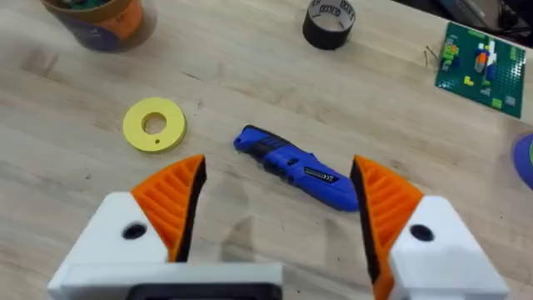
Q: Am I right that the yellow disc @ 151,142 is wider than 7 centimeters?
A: yes
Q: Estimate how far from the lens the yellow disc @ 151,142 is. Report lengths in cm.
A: Maybe 44.6 centimeters.
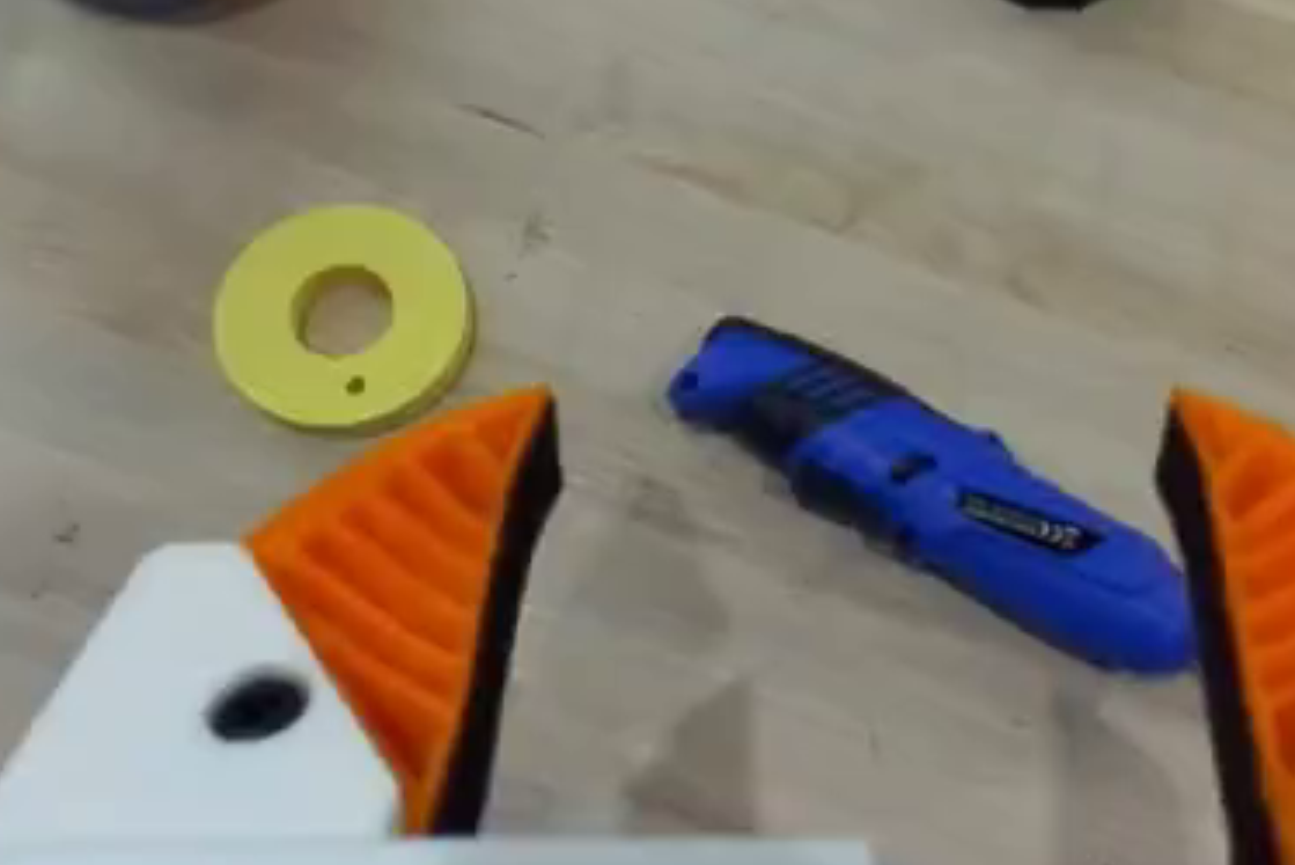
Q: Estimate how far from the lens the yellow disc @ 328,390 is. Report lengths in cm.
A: Maybe 45.1 centimeters.
